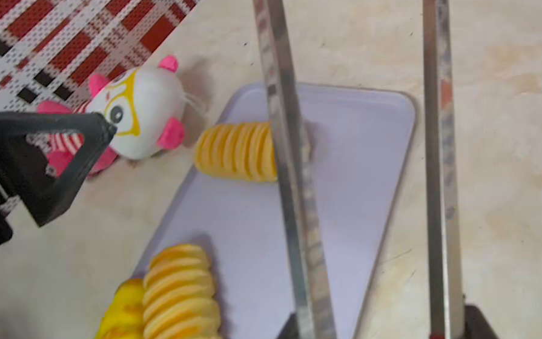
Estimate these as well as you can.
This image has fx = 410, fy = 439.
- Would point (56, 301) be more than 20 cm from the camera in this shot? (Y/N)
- Y
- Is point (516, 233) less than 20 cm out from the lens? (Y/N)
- N
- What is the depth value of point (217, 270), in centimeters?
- 47.8 cm
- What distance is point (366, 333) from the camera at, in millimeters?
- 368 mm
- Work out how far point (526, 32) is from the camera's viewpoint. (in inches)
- 16.0 in
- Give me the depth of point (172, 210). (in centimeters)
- 54.6 cm
